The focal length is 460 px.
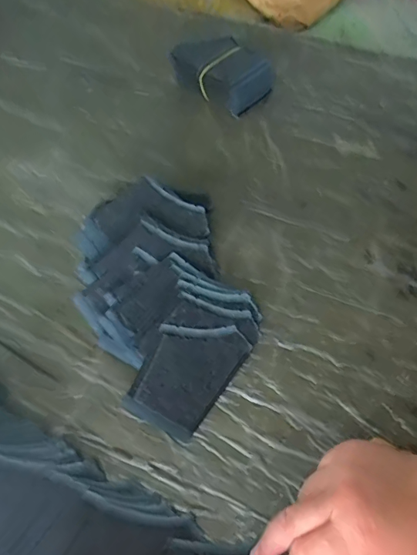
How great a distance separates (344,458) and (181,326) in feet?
0.553

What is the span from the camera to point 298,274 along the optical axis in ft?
1.453

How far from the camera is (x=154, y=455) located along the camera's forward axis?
367mm

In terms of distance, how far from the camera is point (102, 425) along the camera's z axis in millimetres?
383

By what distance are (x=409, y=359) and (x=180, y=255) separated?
0.727ft

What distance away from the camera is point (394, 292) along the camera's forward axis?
425 mm

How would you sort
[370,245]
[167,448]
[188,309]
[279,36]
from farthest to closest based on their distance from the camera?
1. [279,36]
2. [370,245]
3. [188,309]
4. [167,448]

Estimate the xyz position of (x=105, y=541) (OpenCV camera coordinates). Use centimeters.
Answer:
(-7.4, 19.2, 32.9)

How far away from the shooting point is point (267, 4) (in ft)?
2.307

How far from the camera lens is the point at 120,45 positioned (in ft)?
2.093

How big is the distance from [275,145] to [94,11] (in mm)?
374

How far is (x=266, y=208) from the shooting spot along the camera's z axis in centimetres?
48.4

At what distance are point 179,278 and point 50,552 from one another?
23.5 cm

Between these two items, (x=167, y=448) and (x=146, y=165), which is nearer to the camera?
(x=167, y=448)

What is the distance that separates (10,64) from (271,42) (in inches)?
13.80

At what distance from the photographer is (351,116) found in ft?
1.806

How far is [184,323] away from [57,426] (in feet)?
0.449

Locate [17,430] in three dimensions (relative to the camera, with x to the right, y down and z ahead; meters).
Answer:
(-0.151, 0.121, 0.362)

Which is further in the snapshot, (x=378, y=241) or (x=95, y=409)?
(x=378, y=241)

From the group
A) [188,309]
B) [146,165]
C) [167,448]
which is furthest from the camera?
[146,165]

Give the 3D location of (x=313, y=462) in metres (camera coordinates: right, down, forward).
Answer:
(0.081, 0.144, 0.351)

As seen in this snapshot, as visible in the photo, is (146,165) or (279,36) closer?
(146,165)

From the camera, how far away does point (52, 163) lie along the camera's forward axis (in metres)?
0.538
